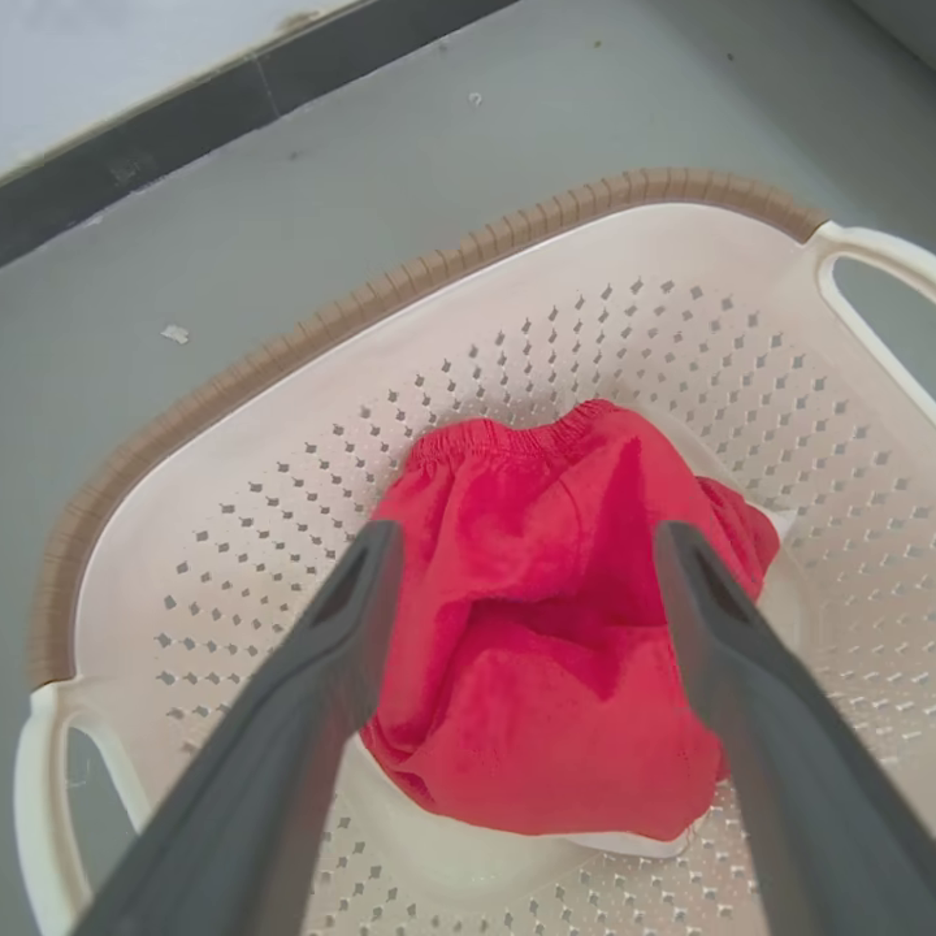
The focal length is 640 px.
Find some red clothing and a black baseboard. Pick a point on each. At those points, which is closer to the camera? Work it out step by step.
Red clothing: at (534, 732), depth ≈ 23.2 cm
Black baseboard: at (43, 199), depth ≈ 38.6 cm
Compare the depths: 23.2 < 38.6
Answer: red clothing
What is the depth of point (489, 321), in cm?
25.5
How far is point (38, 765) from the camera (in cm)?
16.6
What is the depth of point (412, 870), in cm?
28.9
